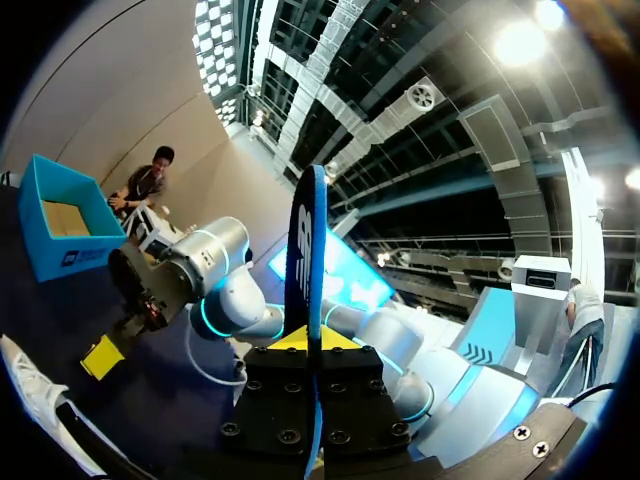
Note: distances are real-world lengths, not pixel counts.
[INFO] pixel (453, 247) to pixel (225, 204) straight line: 20 feet
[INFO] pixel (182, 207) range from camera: 7 feet
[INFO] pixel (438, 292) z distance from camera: 21 feet
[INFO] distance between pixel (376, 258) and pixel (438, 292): 10 feet
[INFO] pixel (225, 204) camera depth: 7 feet
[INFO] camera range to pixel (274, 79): 16 feet
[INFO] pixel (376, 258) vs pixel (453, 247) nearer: pixel (453, 247)
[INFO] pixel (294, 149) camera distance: 23 feet
